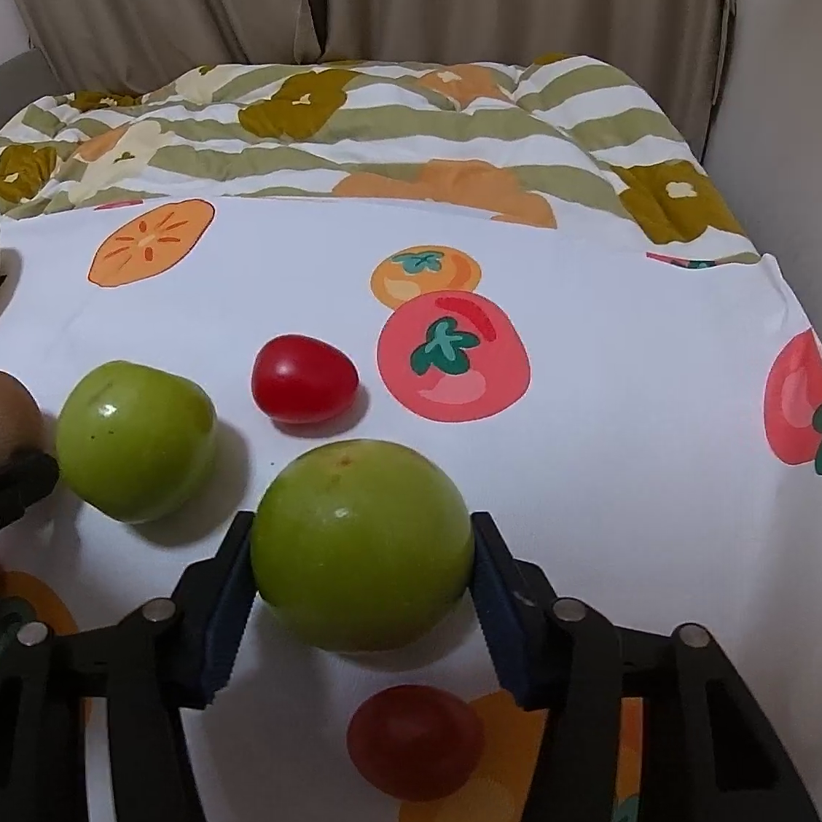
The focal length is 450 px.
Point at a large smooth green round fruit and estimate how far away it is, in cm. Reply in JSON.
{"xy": [359, 530], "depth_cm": 8.8}
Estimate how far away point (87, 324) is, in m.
0.203
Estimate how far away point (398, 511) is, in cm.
9.0
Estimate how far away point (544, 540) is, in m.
0.125
